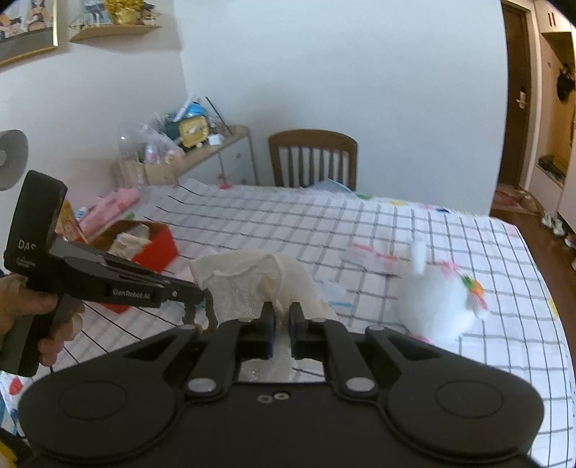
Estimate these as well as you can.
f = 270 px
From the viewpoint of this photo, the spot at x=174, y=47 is 104.7cm away.
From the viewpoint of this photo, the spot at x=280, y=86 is 110.7cm away.
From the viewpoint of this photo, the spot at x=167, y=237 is 46.8cm away.
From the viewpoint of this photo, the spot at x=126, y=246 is 42.0cm away.
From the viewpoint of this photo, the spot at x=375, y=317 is 32.9cm away.
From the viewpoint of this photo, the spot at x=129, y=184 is 88.9cm away.
